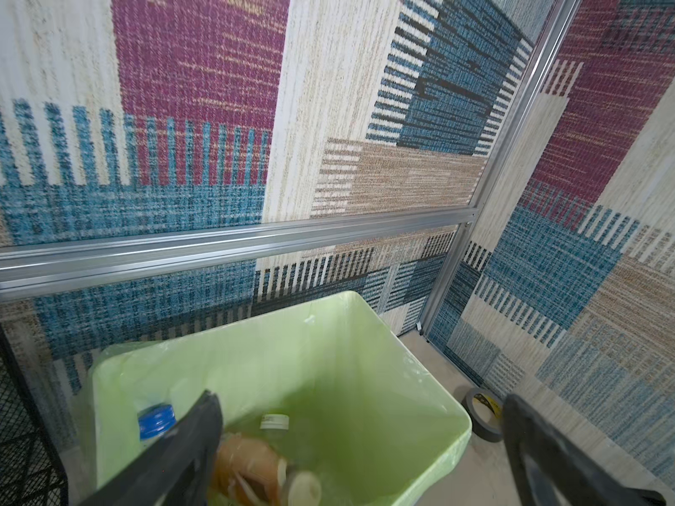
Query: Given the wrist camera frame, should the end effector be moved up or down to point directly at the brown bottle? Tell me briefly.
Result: Down.
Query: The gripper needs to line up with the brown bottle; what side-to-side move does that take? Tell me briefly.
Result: Something like 11.5 cm to the left.
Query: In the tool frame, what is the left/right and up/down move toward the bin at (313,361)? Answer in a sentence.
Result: You'd move 6.6 cm to the left and 24.5 cm down.
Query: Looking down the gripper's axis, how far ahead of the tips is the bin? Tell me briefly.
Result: Roughly 24.3 cm.
